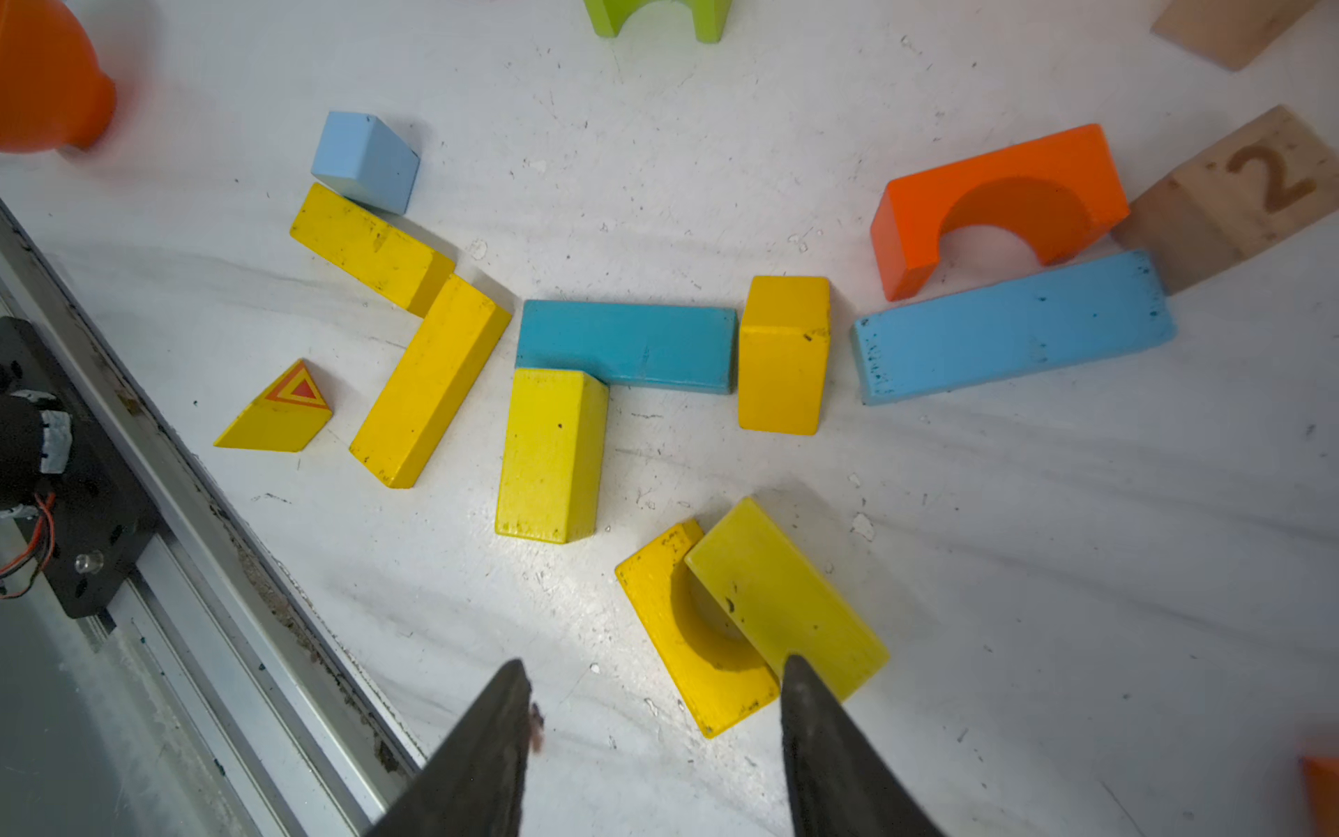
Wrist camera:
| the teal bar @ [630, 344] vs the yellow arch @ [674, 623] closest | The yellow arch. |
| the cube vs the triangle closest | The cube. |
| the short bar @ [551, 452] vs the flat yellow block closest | The flat yellow block. |
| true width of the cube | 3.0cm. |
